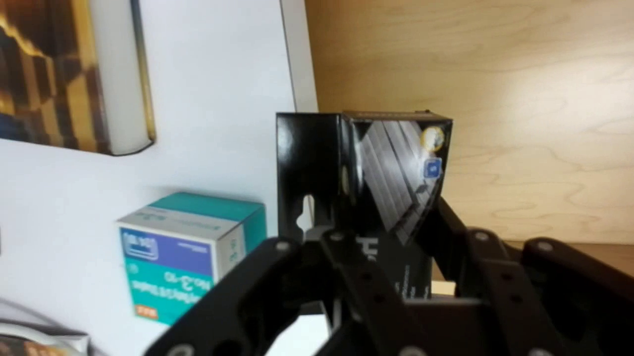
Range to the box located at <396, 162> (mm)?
Its depth is about 143 millimetres.

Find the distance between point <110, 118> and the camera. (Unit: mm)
245 millimetres from the camera.

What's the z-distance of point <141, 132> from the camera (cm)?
It's 26.6 centimetres away.

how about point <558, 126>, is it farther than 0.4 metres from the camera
No.

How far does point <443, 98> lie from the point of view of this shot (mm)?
Estimated at 337 millimetres.

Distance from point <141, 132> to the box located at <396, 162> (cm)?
roughly 20.5 centimetres

